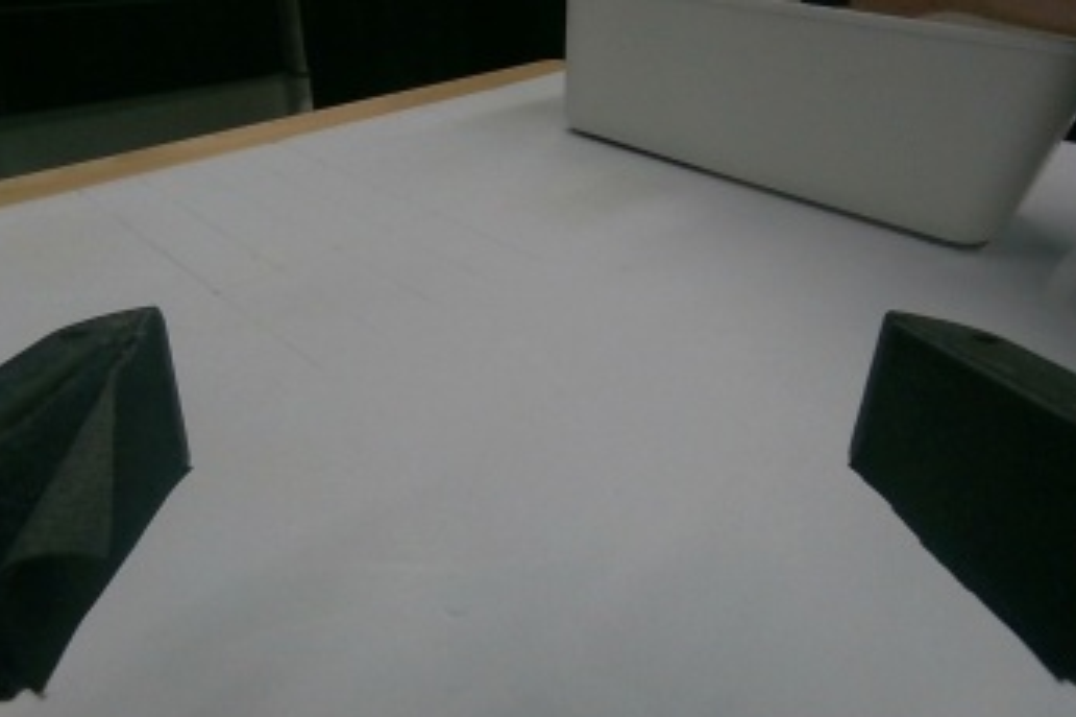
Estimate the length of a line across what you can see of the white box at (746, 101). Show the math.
Real size ≈ 25.4 cm
Opposite edges: (569, 76), (1052, 145)
Size in the image = √((1052 - 569)² + (145 - 76)²) = 488 px
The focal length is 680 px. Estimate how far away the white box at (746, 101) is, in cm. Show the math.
Depth = focal length · real size / size in the image = 680 · 25.4 / 488 = 35.4 cm
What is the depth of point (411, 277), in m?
0.298
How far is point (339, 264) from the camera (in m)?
0.305
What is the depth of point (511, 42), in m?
1.523
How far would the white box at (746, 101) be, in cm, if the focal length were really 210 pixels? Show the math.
Depth = focal length · real size / size in the image = 210 · 25.4 / 488 = 10.9 cm
